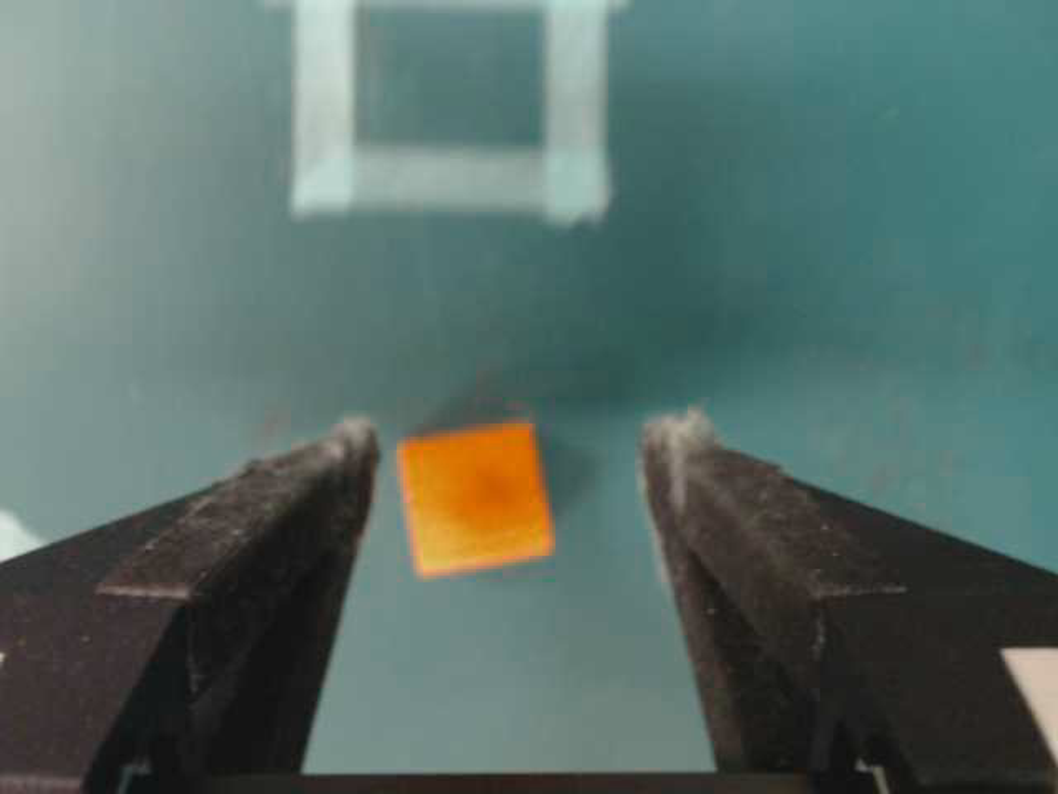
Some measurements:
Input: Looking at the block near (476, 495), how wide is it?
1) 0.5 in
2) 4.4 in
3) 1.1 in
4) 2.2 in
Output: 3
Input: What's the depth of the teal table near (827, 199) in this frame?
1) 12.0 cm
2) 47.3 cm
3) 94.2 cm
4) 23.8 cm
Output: 4
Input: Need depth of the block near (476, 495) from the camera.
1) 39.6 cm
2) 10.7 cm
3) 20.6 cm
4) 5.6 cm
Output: 3
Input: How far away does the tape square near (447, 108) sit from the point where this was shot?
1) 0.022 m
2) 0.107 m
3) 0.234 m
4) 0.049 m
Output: 3
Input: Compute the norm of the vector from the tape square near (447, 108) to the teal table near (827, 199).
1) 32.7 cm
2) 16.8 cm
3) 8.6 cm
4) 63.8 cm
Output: 3
